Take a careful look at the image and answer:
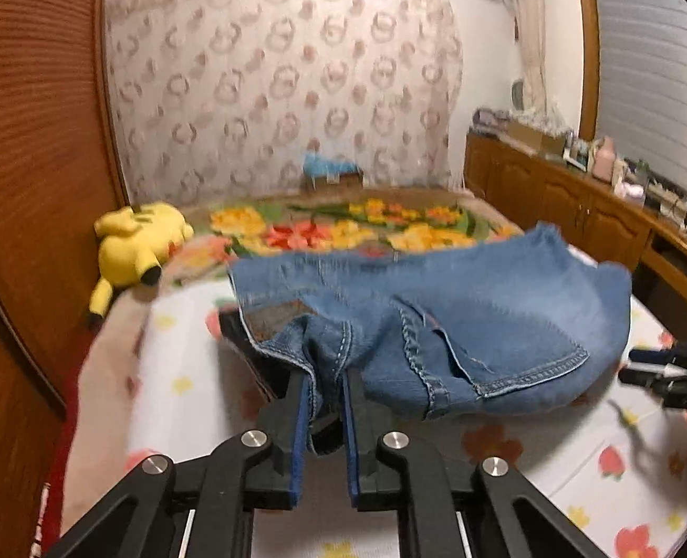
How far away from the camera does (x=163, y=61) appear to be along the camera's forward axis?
1.323m

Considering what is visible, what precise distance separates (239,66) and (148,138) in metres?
0.674

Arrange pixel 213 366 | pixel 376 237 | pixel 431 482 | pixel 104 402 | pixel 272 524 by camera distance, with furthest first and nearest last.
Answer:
1. pixel 376 237
2. pixel 104 402
3. pixel 213 366
4. pixel 272 524
5. pixel 431 482

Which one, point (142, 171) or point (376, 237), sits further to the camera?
point (142, 171)

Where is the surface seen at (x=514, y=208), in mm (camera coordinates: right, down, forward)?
(1027, -436, 1732)

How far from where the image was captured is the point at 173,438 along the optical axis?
0.196 meters

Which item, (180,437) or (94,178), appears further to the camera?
(94,178)

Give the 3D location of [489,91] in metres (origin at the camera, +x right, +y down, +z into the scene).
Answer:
(1.062, -1.355, 1.885)

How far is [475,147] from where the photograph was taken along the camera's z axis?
2.001 m

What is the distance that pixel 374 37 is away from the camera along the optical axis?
155.2 cm

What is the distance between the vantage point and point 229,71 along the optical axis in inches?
58.30

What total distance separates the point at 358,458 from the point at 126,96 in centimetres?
211.8

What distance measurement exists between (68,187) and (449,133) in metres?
2.167

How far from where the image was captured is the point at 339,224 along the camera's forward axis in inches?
44.35

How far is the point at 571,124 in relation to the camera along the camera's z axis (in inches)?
57.88

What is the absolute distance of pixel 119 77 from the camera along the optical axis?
127.8 cm

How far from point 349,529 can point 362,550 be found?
0.017 m

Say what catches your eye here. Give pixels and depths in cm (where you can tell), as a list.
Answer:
- cluttered wooden cabinet (570, 198): 130.3 cm
- louvred wooden door (19, 156)
- floral blanket (334, 230): 109.1 cm
- yellow plush toy (139, 245): 70.9 cm
